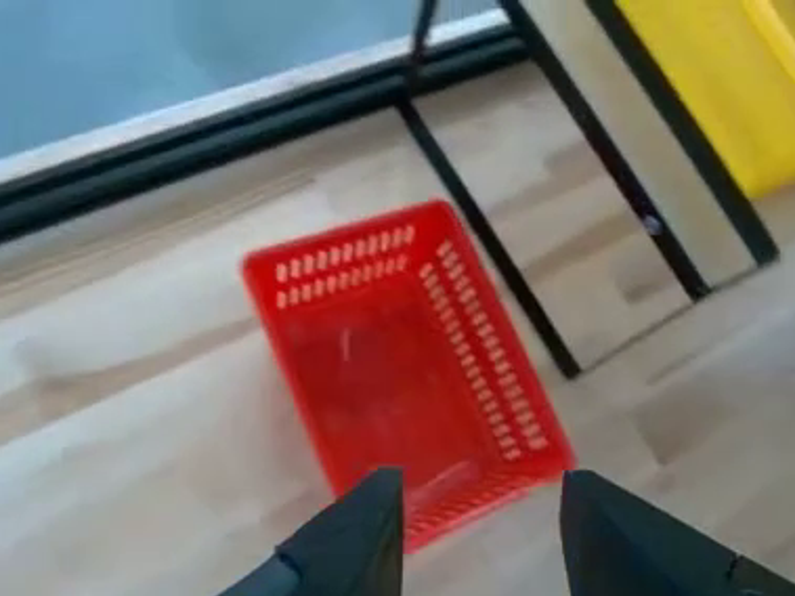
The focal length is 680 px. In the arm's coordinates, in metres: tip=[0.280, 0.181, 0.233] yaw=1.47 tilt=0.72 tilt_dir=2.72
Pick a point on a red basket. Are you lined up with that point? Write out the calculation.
Red basket: at (401, 368)
Spot straight below the gripper: (321, 579)
Offset right in the picture ≈ 0.038 m
Offset up in the picture ≈ 0.113 m
Picture right, in the arm's axes = (cos(yaw), sin(yaw)) = (cos(1.47), sin(1.47)) = (0.101, 0.995)
Picture up, in the arm's axes = (-sin(yaw), cos(yaw)) = (-0.995, 0.101)
Move = offset right * picture right + offset up * picture up = 0.038 * (0.101, 0.995) + 0.113 * (-0.995, 0.101) = (-0.109, 0.049) m
New position = tip + move = (0.280, 0.181) + (-0.109, 0.049) = (0.171, 0.230) m
Length of the move = sqrt((-0.109)^2 + 0.049^2) = 0.120 m
Lined up (within 0.02 m)? 0.120 >= 0.02, so no
